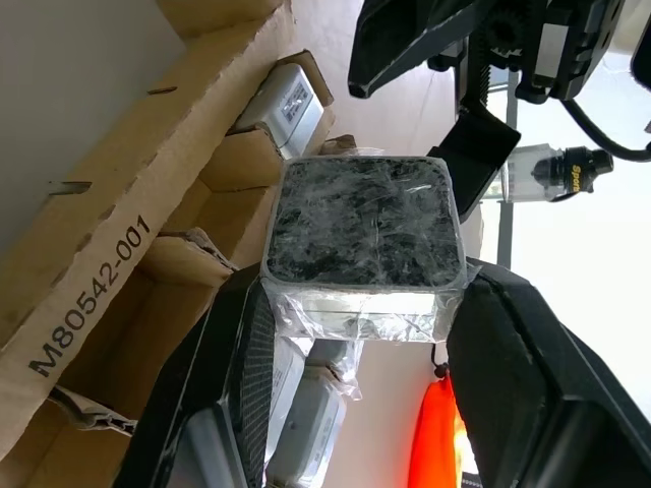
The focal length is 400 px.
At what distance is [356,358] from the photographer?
208 millimetres

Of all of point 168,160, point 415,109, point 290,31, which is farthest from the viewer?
point 415,109

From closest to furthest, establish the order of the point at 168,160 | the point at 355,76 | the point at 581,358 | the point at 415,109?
the point at 581,358, the point at 355,76, the point at 168,160, the point at 415,109

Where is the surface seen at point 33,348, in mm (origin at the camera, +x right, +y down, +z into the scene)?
(-61, 22, 84)

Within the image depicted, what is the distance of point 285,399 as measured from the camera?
150 mm

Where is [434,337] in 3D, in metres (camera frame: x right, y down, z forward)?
(0.026, 0.021, 0.091)

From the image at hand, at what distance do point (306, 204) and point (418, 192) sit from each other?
27mm

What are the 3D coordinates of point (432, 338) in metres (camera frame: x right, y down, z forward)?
(0.026, 0.022, 0.091)

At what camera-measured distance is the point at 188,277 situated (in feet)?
0.413

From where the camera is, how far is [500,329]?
0.067m

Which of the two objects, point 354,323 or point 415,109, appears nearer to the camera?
point 354,323

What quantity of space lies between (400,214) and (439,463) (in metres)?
0.384

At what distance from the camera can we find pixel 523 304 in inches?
2.76

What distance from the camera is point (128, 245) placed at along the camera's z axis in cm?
10.4

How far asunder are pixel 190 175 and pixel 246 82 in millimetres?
47

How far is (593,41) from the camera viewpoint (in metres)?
0.118

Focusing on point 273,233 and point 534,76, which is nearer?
point 273,233

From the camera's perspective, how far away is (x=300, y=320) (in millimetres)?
92

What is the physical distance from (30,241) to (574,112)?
20.6cm

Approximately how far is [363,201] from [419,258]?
20 millimetres

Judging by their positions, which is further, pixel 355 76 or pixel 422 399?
pixel 422 399

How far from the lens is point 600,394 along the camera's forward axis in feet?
0.194

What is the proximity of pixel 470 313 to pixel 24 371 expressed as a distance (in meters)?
0.092
